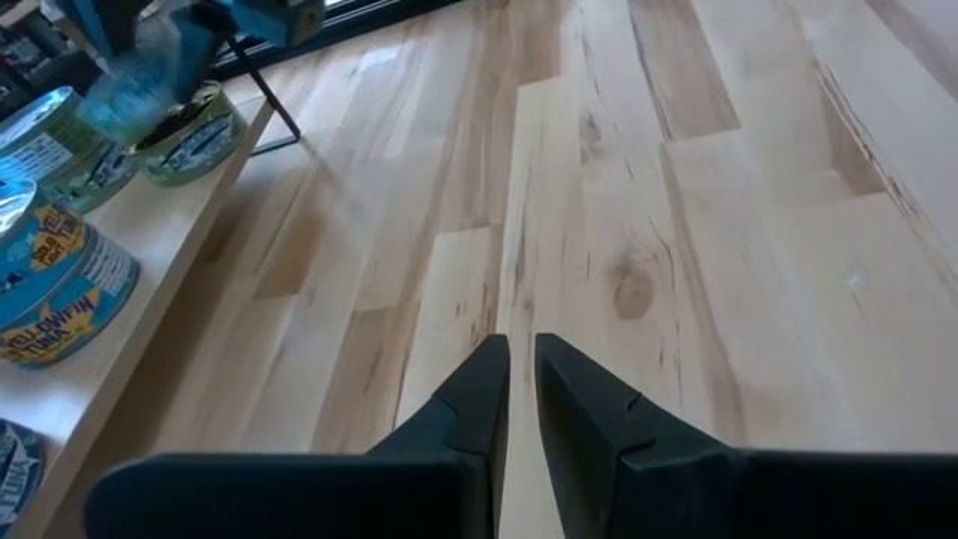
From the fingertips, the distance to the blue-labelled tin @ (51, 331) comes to two hundred seventy-four millimetres.
